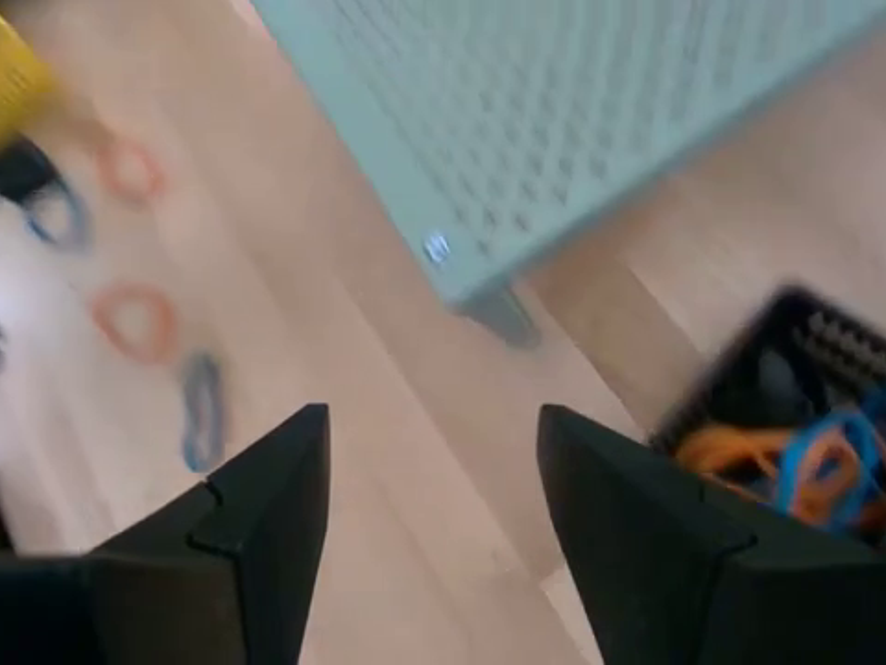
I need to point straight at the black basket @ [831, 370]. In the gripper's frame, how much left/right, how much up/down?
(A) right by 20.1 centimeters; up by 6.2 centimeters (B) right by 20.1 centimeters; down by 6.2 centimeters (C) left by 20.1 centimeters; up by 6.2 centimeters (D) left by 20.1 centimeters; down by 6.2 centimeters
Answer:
B
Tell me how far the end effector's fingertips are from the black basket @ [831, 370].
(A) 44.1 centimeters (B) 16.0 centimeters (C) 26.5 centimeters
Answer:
C
